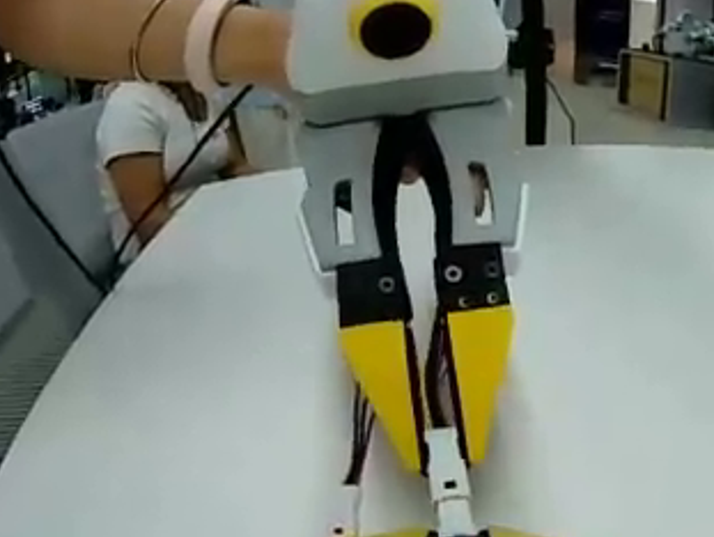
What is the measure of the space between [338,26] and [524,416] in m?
0.174

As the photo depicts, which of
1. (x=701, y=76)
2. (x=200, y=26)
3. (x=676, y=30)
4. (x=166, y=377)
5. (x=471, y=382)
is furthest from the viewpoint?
(x=676, y=30)

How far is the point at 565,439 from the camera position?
0.597 ft

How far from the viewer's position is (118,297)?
0.367 meters

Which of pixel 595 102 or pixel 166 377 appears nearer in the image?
pixel 166 377

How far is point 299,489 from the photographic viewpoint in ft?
0.600

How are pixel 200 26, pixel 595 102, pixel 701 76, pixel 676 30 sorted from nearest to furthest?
pixel 200 26 → pixel 701 76 → pixel 676 30 → pixel 595 102

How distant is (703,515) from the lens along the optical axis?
13.0 cm

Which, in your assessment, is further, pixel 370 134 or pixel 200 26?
pixel 200 26

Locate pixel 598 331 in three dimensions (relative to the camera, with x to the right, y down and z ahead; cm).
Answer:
(13.3, 3.4, 24.3)

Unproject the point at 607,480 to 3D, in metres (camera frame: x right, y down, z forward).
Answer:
(0.097, 0.084, 0.158)

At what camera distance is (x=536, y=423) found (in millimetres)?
194

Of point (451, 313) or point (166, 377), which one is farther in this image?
point (166, 377)

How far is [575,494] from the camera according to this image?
0.157 metres

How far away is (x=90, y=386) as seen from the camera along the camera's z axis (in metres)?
0.266

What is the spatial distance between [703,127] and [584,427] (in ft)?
17.322

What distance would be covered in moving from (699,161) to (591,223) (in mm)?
314

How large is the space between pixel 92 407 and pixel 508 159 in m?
0.256

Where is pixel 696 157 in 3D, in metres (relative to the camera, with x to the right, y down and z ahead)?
(0.457, -0.169, 0.535)

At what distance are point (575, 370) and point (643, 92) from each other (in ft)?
17.186

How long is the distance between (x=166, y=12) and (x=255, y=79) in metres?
0.093

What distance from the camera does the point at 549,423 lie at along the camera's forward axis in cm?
19.2

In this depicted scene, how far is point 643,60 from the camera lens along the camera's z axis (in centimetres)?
408.5
